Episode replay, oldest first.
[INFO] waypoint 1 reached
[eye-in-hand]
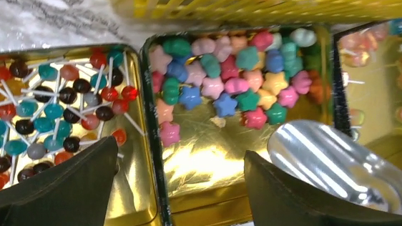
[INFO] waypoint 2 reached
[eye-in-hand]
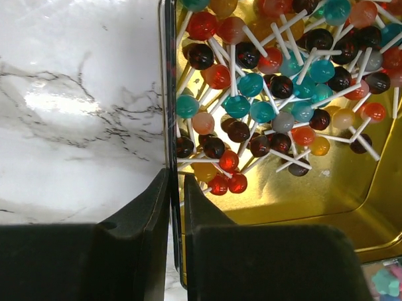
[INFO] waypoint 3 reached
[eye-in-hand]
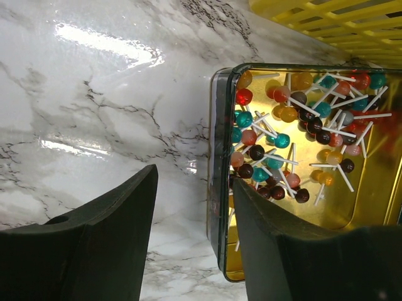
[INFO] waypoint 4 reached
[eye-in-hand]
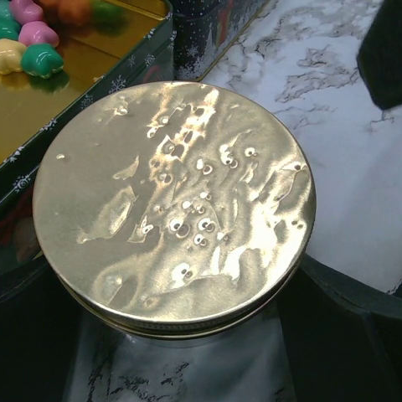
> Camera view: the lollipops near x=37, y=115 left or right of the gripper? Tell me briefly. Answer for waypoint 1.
Left, judging by the image.
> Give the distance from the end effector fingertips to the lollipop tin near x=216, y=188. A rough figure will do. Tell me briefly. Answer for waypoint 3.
Around 2 inches, I'd say.
